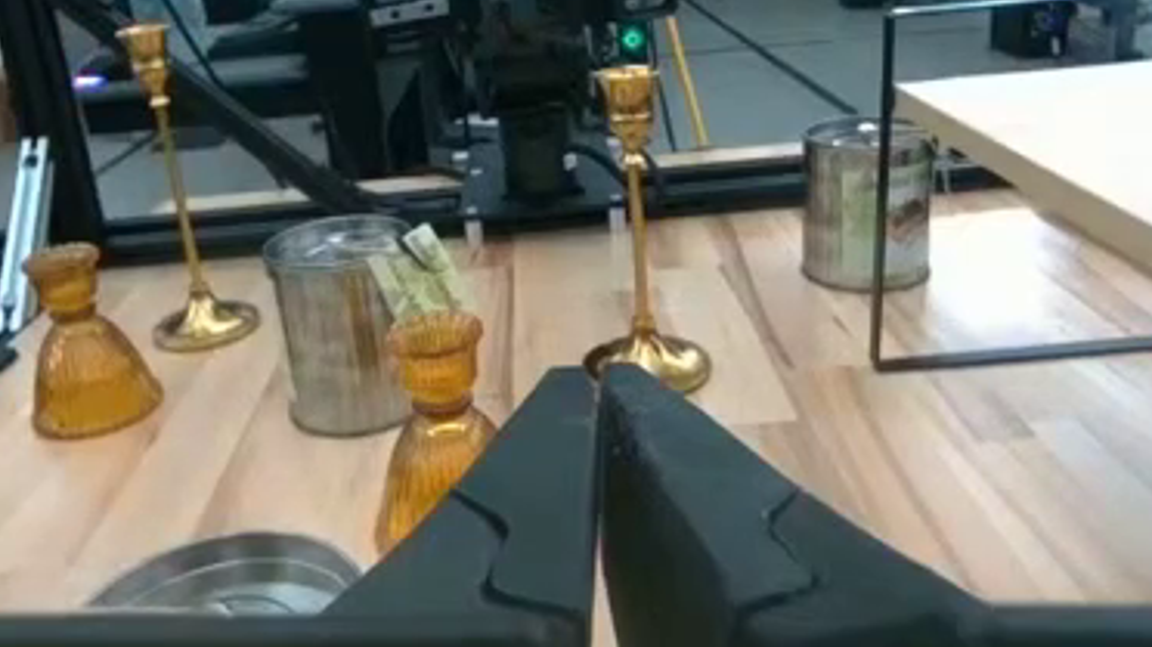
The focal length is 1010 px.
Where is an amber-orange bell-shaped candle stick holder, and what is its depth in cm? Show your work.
Pixel: (94, 382)
Edge pixels: (89, 247), (100, 432)
Size in pixels = √((100 − 89)² + (432 − 247)²) = 185 px
Physical size ≈ 9.8 cm
Depth = focal length × physical size / size in pixels = 1010 × 9.8 / 185 = 53.5 cm
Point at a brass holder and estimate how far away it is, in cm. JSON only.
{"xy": [212, 323], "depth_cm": 63.4}
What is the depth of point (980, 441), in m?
0.44
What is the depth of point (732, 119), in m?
4.42
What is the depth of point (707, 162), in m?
0.83
